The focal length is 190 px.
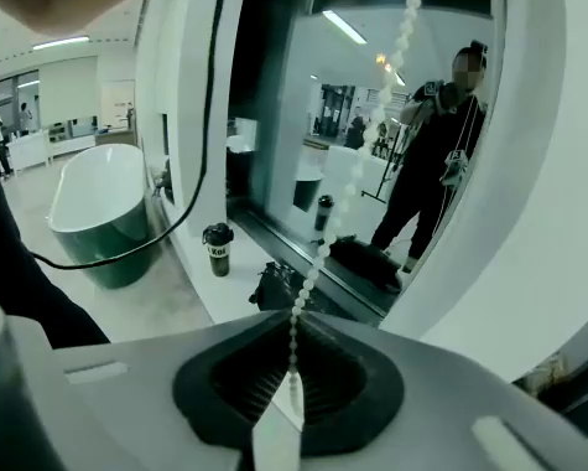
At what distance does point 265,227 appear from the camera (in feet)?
2.82

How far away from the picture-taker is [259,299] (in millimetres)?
514

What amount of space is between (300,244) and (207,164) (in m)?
0.49

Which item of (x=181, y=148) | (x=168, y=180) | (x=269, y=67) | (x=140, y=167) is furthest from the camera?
(x=140, y=167)

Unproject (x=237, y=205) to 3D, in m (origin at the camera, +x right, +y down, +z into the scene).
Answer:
(-0.319, -0.167, 1.009)

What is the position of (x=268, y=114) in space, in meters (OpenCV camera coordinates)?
(-0.127, -0.569, 0.777)

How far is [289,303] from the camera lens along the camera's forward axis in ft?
1.53

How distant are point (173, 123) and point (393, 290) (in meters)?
0.97

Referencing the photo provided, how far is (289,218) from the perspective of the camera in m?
1.02

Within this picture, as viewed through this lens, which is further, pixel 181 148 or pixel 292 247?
pixel 292 247

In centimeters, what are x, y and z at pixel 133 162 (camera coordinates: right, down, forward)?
(-123.7, -52.9, 111.1)

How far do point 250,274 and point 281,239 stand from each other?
8.43 inches

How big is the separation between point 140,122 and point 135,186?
1.14 m

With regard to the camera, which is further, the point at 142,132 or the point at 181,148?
the point at 142,132

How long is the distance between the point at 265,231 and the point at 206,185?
0.32m

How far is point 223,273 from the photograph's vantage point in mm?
612

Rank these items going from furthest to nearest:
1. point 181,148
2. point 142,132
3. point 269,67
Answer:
point 142,132
point 269,67
point 181,148

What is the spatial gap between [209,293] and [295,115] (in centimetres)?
83.3

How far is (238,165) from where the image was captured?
112.0 cm

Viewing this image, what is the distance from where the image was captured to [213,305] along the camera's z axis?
1.739 feet

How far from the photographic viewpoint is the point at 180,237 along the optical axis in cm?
75.7

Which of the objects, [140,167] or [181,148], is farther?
[140,167]

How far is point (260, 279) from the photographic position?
0.58 meters
